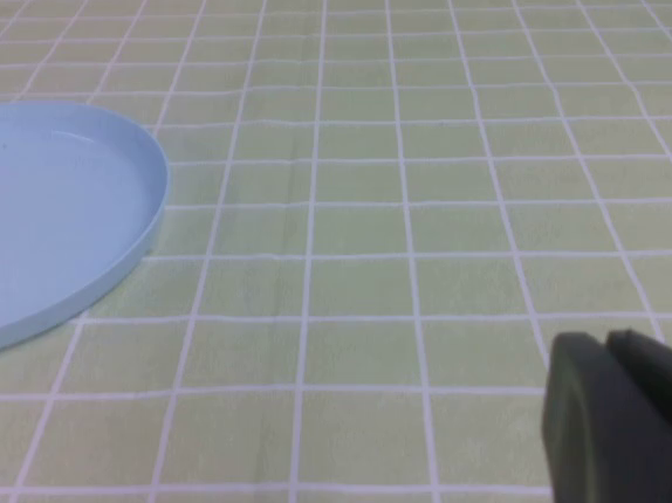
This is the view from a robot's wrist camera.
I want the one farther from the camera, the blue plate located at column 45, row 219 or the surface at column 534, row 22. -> The surface at column 534, row 22 is farther.
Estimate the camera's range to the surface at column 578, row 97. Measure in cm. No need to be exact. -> The camera is 42 centimeters from the surface at column 578, row 97.
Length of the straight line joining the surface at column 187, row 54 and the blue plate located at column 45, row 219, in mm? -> They're about 167 millimeters apart.
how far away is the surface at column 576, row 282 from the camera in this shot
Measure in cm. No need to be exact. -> Somewhere near 31 centimeters.
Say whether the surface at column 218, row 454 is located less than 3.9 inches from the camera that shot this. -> No
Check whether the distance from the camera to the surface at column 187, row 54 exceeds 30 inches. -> No
